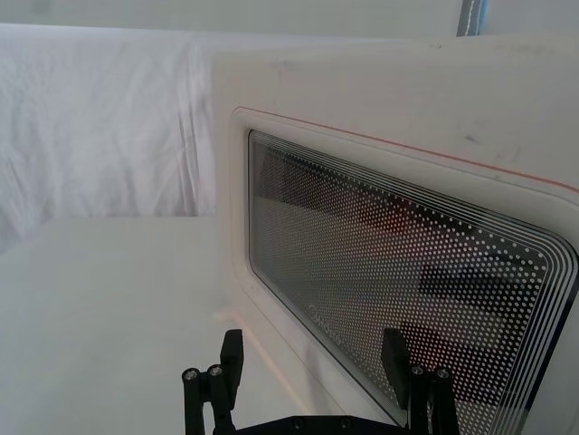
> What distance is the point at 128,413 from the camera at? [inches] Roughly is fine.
11
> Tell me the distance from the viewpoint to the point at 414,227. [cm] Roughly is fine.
17
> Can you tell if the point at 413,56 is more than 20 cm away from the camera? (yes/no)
No
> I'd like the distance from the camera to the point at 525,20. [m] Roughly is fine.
0.87
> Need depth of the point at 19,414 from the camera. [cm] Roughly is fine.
27
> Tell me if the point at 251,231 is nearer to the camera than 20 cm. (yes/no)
No
